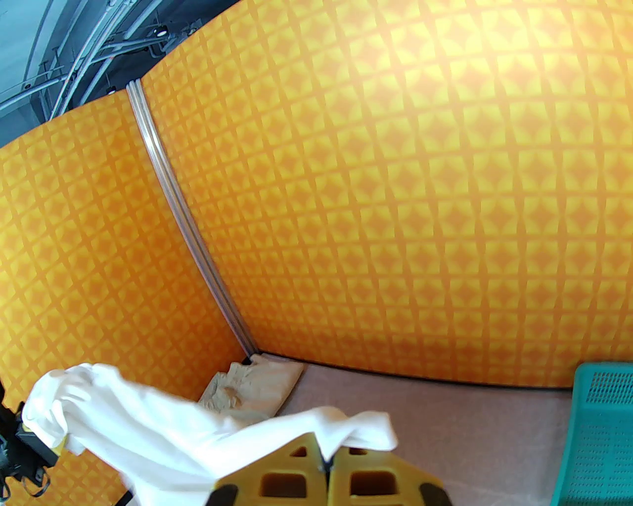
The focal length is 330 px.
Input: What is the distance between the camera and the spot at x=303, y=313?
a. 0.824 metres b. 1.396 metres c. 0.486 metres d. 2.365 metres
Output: a. 0.824 metres
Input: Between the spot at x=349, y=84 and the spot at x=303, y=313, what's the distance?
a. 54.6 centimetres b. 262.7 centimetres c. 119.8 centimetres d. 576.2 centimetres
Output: a. 54.6 centimetres
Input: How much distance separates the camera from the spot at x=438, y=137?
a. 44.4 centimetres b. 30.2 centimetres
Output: a. 44.4 centimetres
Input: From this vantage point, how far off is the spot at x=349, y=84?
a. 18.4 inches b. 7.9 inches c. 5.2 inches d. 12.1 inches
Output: a. 18.4 inches
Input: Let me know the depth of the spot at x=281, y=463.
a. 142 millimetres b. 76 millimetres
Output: b. 76 millimetres
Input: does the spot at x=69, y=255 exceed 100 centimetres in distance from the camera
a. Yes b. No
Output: b. No
